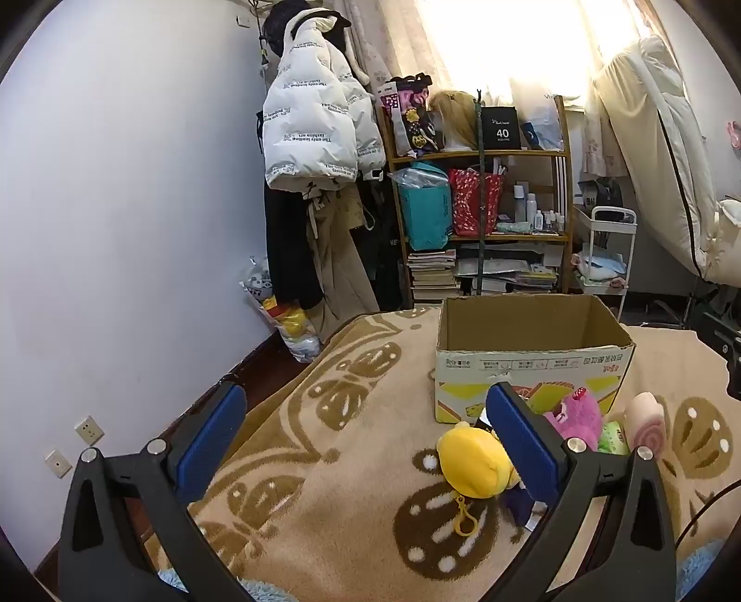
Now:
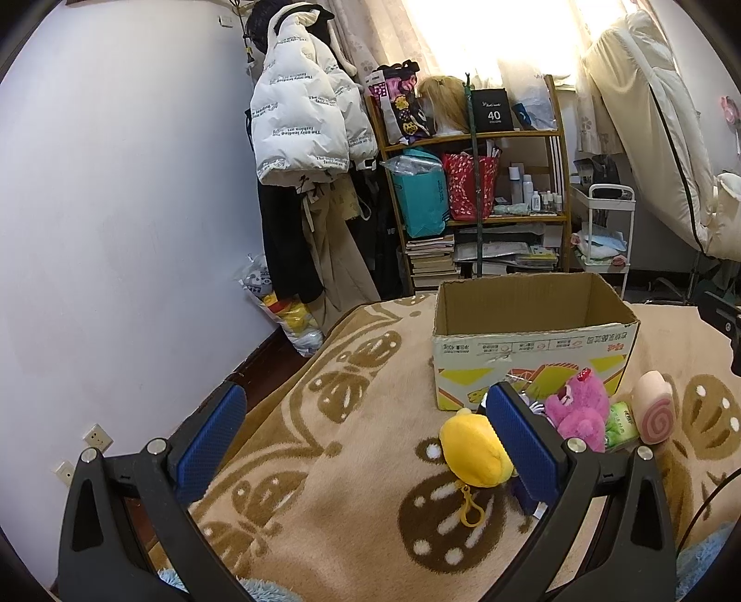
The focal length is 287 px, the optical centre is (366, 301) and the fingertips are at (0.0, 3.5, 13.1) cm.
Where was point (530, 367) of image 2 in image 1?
[528, 384]
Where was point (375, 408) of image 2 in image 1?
[374, 418]
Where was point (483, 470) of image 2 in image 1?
[478, 481]
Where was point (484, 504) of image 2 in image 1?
[477, 514]
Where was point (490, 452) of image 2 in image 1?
[486, 464]
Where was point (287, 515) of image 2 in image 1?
[284, 518]
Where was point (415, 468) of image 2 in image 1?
[412, 478]
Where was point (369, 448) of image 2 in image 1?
[368, 457]
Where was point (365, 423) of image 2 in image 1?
[364, 432]
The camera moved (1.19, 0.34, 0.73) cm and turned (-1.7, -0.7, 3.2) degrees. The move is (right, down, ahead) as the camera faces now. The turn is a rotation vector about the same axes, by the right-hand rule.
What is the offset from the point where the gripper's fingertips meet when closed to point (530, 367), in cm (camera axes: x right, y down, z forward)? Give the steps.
In image 1: (528, 384)
Lens distortion: too large to triangulate
Estimated depth ~ 25.8 cm
Right of the camera ~ 17.1 cm
Down from the camera ~ 6.8 cm
Offset = (right, down, depth) - fingertips = (17.1, 6.8, 25.8) - (0.0, 3.5, 13.1) = (17.1, 3.3, 12.7) cm
Would closing now pinch that exact spot? no
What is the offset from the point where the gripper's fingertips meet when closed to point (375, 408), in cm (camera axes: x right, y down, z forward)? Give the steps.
In image 1: (374, 418)
Lens distortion: small
Without the rotation = (374, 418) rotated by (1.7, 0.7, -3.2) degrees = (384, 408)
Disparity in x = 384 - 375 = 9 px, too small to triangulate
Estimated depth ~ 36.1 cm
Right of the camera ~ 1.2 cm
Down from the camera ~ 14.1 cm
Offset = (right, down, depth) - fingertips = (1.2, 14.1, 36.1) - (0.0, 3.5, 13.1) = (1.2, 10.6, 23.0) cm
Would closing now pinch that exact spot? no
